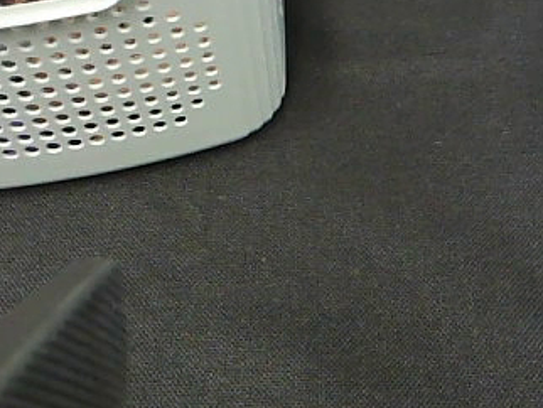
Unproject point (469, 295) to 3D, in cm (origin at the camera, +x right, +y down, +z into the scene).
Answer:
(9.2, 4.3, 38.7)

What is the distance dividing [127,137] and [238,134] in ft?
0.19

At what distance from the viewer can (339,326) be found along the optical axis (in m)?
0.39

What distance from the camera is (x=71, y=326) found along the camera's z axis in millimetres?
103

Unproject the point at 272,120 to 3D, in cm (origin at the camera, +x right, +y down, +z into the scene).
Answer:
(0.0, -4.6, 45.7)

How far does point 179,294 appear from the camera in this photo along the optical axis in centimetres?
40.7

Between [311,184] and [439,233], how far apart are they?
0.07 meters

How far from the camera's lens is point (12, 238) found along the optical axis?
43.6cm

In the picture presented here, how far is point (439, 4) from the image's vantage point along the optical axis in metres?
0.49

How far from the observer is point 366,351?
0.38 metres

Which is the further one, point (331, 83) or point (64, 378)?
point (331, 83)

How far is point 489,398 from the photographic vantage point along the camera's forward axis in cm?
36.1

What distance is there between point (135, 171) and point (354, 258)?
0.419 ft

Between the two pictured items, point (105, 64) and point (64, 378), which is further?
point (105, 64)

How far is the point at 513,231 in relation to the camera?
0.40 metres

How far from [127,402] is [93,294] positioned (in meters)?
0.29

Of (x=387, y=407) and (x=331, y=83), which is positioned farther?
(x=331, y=83)

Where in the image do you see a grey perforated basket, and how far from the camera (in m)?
(80, 54), 0.369 m
